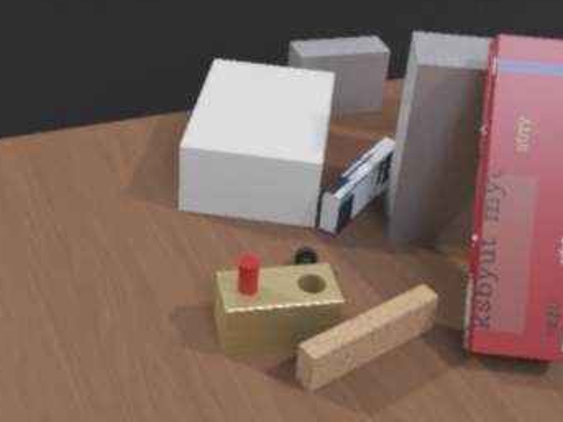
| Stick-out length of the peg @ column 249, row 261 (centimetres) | 1.9 cm |
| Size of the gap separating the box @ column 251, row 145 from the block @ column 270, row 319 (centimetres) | 7.8 cm |
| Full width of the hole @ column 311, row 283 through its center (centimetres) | 1.7 cm |
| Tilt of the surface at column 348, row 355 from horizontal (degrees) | 90 deg |
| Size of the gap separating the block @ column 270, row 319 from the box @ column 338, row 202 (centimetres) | 7.0 cm |
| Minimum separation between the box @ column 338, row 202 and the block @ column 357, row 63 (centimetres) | 9.3 cm |
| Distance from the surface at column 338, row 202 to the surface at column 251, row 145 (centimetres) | 6.8 cm |
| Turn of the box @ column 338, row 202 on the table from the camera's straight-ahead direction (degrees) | 30 deg |
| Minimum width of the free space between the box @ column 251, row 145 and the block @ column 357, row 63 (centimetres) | 1.6 cm |
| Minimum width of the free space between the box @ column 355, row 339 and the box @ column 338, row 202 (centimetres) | 8.5 cm |
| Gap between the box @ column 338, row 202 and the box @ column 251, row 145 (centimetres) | 0.4 cm |
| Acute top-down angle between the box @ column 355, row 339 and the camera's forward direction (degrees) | 50 deg |
